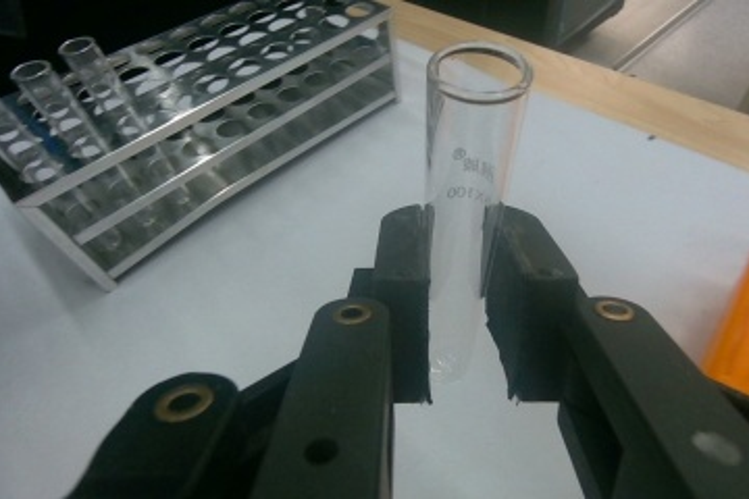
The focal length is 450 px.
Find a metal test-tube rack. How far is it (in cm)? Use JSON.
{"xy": [267, 75], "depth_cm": 26.4}
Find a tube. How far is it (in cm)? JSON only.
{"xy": [489, 121], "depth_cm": 6.9}
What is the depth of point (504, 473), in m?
0.187
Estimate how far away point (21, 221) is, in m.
0.300
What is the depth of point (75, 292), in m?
0.260
